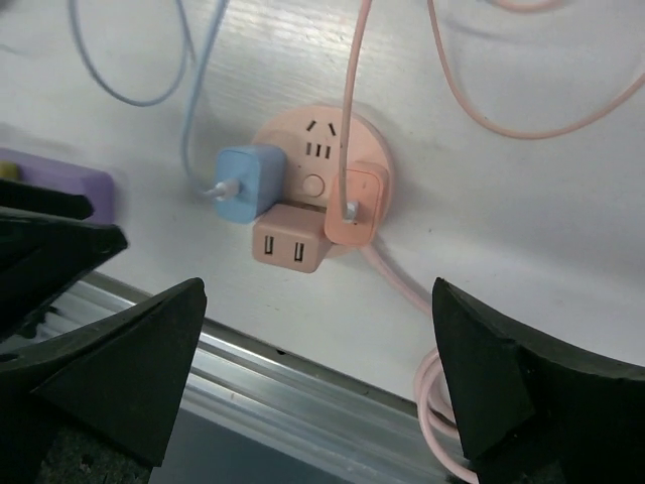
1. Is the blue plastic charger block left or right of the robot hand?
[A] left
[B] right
A
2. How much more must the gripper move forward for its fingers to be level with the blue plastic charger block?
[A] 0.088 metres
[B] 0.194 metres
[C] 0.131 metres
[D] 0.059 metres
A
